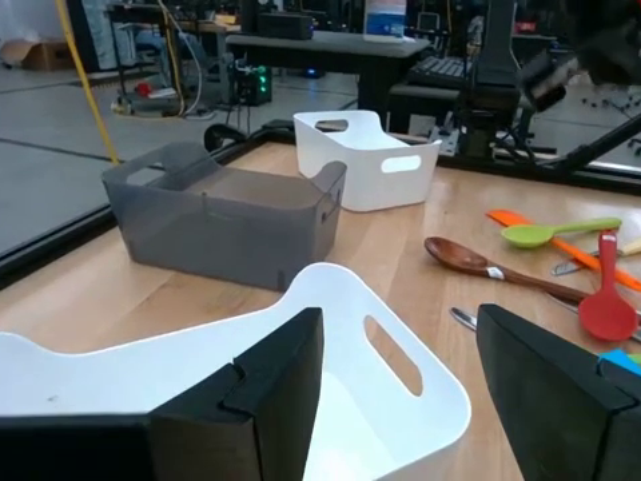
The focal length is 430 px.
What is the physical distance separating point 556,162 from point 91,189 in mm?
2681

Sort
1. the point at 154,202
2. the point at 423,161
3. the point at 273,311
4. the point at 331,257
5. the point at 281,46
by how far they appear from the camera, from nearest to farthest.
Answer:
the point at 273,311, the point at 154,202, the point at 331,257, the point at 423,161, the point at 281,46

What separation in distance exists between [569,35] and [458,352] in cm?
29.2

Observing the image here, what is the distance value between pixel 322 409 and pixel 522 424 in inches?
7.70

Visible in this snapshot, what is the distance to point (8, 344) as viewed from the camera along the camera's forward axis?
0.207 metres

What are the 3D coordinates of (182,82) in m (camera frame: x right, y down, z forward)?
(-1.296, -1.496, 4.211)

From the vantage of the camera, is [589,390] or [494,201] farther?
[494,201]

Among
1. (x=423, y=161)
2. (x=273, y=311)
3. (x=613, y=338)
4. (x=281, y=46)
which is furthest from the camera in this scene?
(x=281, y=46)

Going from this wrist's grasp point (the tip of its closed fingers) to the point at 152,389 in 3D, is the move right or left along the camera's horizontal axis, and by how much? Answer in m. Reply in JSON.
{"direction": "left", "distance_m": 0.107}

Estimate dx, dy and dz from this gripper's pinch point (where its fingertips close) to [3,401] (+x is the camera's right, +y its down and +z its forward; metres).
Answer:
(-0.154, 0.049, 0.086)

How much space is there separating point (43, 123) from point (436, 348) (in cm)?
437.3

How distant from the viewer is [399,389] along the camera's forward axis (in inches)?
8.53

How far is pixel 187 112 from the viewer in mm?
4135

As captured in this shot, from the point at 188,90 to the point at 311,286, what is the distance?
448.2 centimetres

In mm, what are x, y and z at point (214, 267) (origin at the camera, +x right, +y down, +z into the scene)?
(-93, 24, 391)

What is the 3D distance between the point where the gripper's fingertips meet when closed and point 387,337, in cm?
22.4

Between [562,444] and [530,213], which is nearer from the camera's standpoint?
[562,444]

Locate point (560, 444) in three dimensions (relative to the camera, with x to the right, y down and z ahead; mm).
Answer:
(39, 33, 67)

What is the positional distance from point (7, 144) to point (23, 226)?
155.6 cm

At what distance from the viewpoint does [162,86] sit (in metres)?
4.464

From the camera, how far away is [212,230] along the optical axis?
1.212ft

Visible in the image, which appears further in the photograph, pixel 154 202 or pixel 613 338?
pixel 154 202

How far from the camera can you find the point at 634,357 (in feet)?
0.932

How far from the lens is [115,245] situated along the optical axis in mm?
442

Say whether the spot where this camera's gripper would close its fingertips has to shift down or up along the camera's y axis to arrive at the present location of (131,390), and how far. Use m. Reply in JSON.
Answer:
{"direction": "down", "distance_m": 0.057}

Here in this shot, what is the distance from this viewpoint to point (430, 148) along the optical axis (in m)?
0.528

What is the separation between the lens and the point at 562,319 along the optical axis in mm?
347
